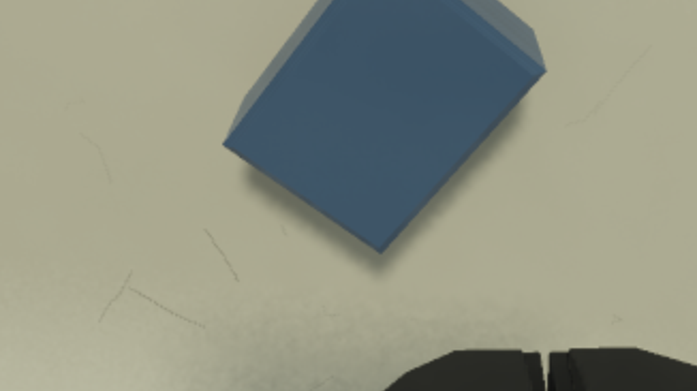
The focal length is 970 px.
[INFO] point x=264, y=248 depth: 0.18 m
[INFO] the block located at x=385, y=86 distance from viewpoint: 0.14 m
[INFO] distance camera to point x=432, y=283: 0.18 m
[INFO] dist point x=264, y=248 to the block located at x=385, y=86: 0.05 m
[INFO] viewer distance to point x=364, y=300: 0.18 m
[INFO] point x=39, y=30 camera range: 0.16 m
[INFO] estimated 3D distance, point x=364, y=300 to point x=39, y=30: 0.07 m
